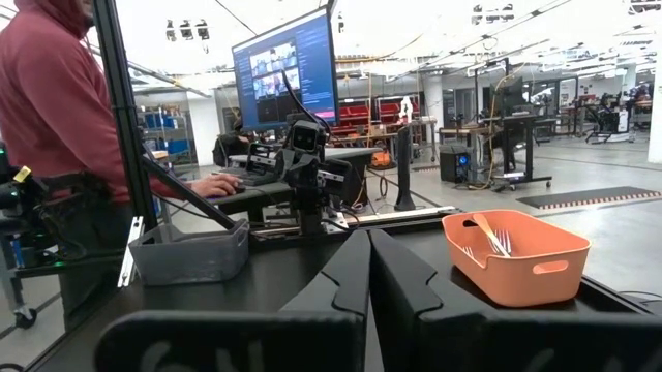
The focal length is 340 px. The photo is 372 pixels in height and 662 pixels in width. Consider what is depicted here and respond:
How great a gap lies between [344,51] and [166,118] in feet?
8.617

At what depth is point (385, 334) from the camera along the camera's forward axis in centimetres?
8.5

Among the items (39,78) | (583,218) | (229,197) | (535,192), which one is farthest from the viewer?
(535,192)

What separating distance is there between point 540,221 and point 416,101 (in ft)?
15.969

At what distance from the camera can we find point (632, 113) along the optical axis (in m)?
5.310

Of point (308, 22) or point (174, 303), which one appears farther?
point (308, 22)

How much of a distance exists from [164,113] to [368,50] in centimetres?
294.3

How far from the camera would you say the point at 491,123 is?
4.517 meters

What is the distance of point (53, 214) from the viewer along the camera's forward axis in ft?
2.299

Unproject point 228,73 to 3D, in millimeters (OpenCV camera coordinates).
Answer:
(-1479, -1602, 4697)

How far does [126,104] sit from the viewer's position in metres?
0.672

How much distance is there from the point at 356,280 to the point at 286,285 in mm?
528

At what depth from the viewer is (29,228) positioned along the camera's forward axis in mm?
689

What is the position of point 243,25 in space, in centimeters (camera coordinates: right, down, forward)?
(-122.3, -220.9, 453.8)

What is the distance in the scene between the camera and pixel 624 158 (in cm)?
502.6

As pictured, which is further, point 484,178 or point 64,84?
point 484,178

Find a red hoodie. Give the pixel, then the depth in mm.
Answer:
(57, 124), 715 mm

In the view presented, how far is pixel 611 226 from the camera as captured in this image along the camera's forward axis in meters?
2.777
